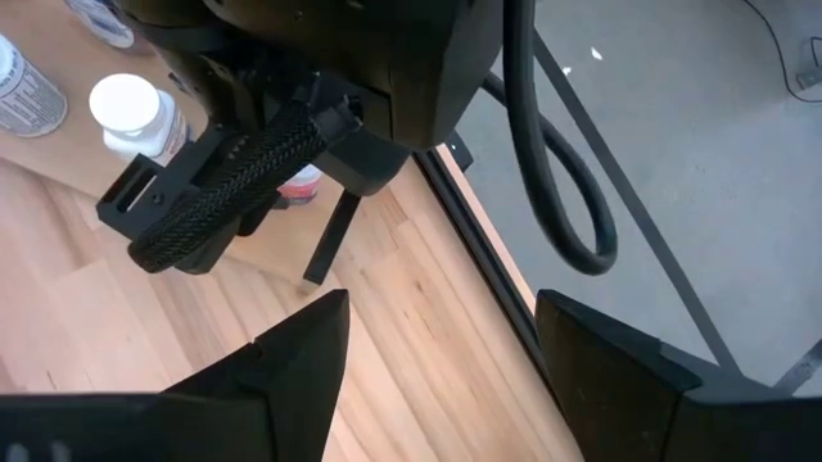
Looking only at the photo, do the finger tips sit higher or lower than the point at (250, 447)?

Higher.

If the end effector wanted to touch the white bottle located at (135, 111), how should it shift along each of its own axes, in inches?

7.2 in left, 1.4 in up, 7.0 in forward.

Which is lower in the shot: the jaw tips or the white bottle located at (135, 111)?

The jaw tips.

